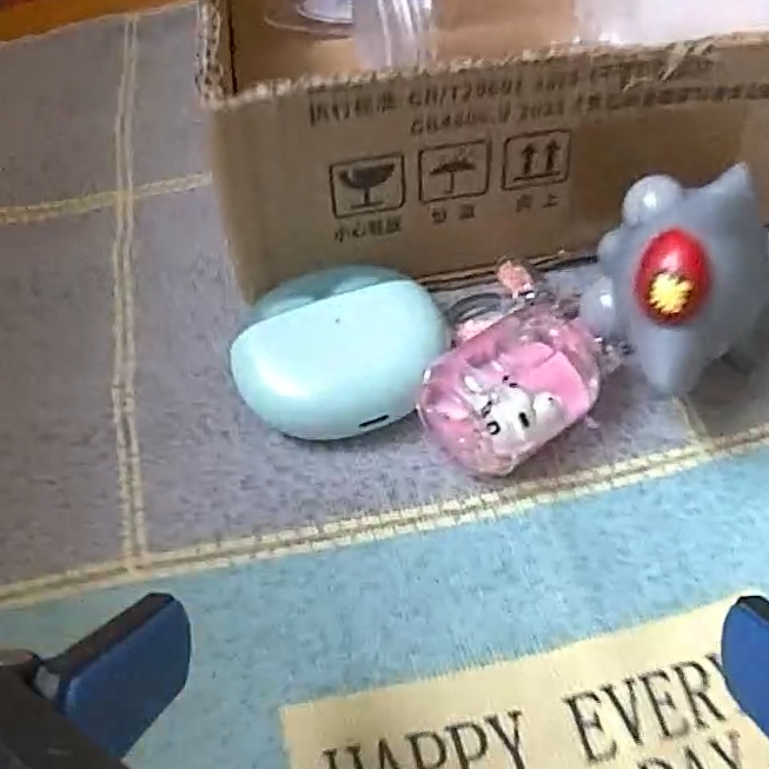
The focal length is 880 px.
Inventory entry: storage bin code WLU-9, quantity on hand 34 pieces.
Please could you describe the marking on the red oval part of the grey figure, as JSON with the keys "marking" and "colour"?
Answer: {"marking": "jagged burst shape", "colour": "yellow"}
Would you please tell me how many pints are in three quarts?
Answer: There are six pints in three quarts.
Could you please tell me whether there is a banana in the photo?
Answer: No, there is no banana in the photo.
What's the camera depth reading for the mint earbud case at pixel x=338, y=350? Report lengths in centimeters. Digits only.
Answer: 22.1
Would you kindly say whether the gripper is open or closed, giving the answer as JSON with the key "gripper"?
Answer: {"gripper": "open"}
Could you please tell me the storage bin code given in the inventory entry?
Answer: The storage bin code is WLU-9.
